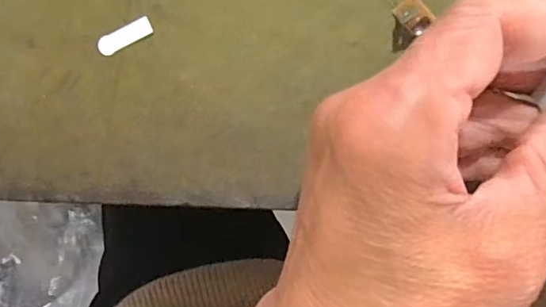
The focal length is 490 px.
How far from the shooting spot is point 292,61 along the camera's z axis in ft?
0.64

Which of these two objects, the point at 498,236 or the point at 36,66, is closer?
the point at 498,236

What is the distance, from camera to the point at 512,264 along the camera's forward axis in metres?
0.13

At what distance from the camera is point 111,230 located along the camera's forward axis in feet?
1.55

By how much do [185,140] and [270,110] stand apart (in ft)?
0.12

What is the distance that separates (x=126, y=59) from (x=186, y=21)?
0.03m

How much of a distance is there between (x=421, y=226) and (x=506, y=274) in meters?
0.02

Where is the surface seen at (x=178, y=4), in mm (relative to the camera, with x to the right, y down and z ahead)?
(-38, -60, 194)

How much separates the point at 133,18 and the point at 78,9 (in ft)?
0.08

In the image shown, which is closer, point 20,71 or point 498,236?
point 498,236

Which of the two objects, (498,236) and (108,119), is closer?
(498,236)

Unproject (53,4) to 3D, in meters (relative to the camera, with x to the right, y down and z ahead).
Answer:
(-0.091, -0.062, 0.195)

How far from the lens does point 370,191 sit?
0.412ft

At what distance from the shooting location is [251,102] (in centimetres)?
19.6

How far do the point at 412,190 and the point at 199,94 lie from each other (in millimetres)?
100

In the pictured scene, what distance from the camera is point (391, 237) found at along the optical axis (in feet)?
0.41

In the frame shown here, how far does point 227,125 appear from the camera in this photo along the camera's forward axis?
196 mm

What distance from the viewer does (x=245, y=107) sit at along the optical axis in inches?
7.72

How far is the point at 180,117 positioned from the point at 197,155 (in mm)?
17

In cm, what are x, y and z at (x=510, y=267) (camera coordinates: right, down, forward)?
(5.7, 2.7, 12.5)

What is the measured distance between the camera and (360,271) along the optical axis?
12.9 cm
